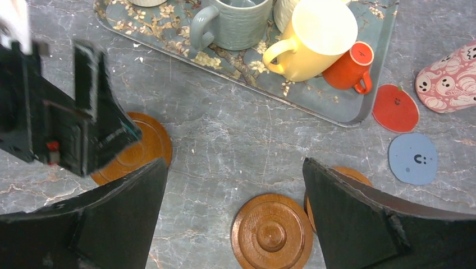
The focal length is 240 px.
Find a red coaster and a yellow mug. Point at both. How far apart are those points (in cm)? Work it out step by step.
Red coaster: at (396, 113), depth ≈ 39.1 cm
Yellow mug: at (321, 31), depth ≈ 28.2 cm
Gap in the image plane ≈ 18.1 cm
Depth gap = 39.1 - 28.2 = 10.9 cm
Total distance = sqrt(gap in the image plane^2 + depth gap^2) = sqrt(18.1^2 + 10.9^2) = 21.1 cm
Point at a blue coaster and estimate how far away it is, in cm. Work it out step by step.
Pixel: (412, 151)
Opposite edges: (413, 133), (413, 184)
Apparent span = 184 - 133 = 51 px
Actual span ≈ 8.1 cm
Depth = focal length * actual span / apparent span = 240 * 8.1 / 51 = 38.1 cm
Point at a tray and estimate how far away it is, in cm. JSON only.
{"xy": [156, 26], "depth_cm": 37.2}
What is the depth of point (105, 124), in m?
0.204
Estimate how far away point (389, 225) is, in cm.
6.6
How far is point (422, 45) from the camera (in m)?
0.431
